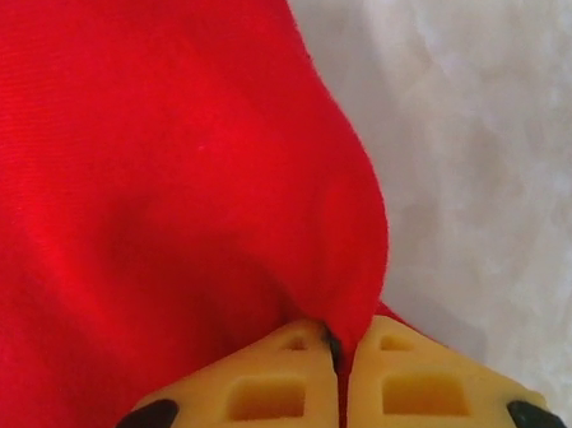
The along-axis distance from the fingertips to the plain bright red cloth t-shirt at [158, 195] works out to twenty-nine millimetres.
The lateral offset of the plain bright red cloth t-shirt at [158, 195] from the gripper fingertips is forty-one millimetres left.
Aligning the fingers with the plain bright red cloth t-shirt at [158, 195], as seen in the wrist camera, takes a vertical move of sixteen millimetres up.
